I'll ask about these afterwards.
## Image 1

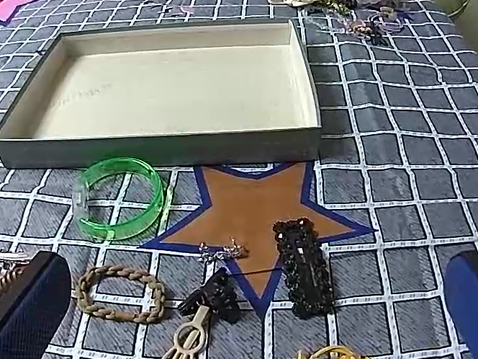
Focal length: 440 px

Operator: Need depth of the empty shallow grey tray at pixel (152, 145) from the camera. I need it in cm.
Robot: The empty shallow grey tray at pixel (152, 145) is at a depth of 35.2 cm.
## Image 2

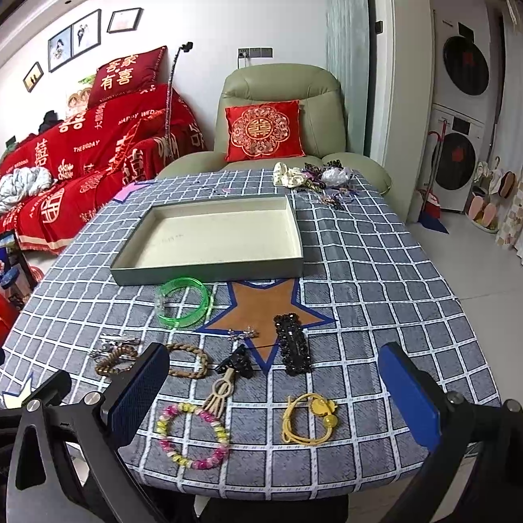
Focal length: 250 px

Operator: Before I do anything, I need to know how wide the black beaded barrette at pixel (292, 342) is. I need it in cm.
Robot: The black beaded barrette at pixel (292, 342) is approximately 3.2 cm in width.
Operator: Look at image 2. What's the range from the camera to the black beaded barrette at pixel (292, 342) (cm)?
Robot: The distance between the lens and the black beaded barrette at pixel (292, 342) is 26.2 cm.
